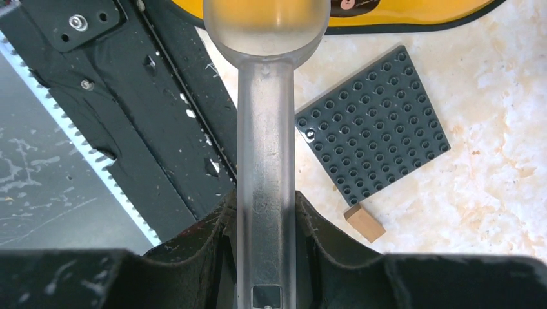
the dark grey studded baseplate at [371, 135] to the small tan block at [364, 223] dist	4.3 in
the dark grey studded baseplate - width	5.0 in
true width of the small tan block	1.1 in
